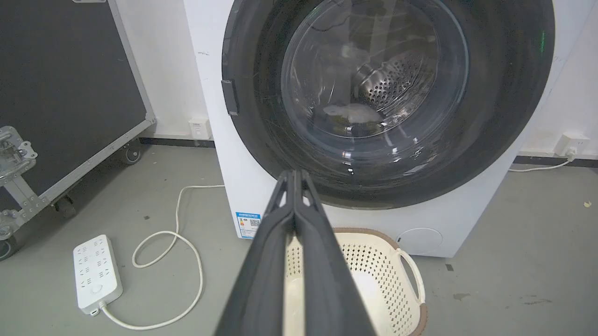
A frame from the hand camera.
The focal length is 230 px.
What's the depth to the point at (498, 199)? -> 824 millimeters
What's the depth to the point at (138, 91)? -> 1027 millimeters
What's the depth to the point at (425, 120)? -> 434 millimeters
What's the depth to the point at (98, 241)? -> 692 millimeters
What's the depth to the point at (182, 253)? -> 682 millimeters
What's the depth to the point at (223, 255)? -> 670 millimeters
